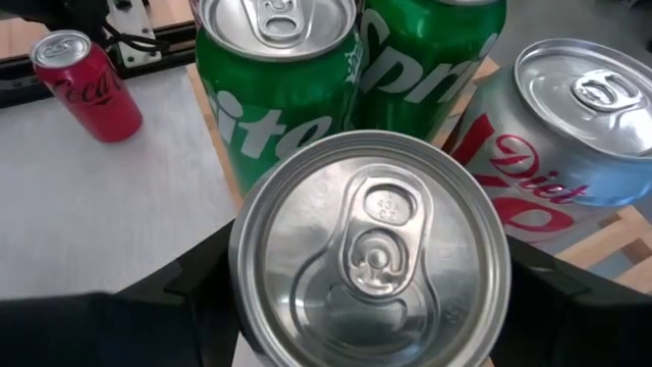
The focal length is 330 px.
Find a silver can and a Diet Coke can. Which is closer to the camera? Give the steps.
Silver can: pixel (372, 245), depth ≈ 7.5 cm
Diet Coke can: pixel (556, 133), depth ≈ 9.9 cm
Depths: 7.5 < 9.9
Closer: silver can
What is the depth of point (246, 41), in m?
0.11
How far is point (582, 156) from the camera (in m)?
0.10
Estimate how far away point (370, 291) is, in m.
0.07
